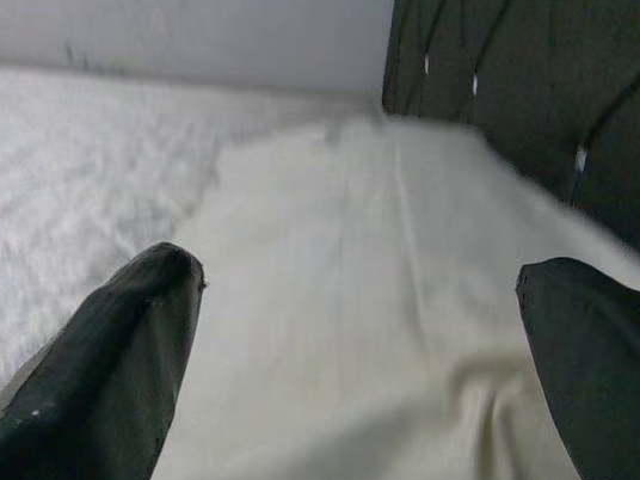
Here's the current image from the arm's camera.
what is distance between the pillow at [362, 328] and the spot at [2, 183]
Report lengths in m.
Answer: 0.620 meters
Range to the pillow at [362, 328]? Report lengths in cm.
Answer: 21.8 centimeters
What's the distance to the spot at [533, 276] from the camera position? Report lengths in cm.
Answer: 9.8 centimeters
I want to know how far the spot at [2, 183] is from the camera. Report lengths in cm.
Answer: 64.5 centimeters
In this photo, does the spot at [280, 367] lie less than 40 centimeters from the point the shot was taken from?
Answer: Yes
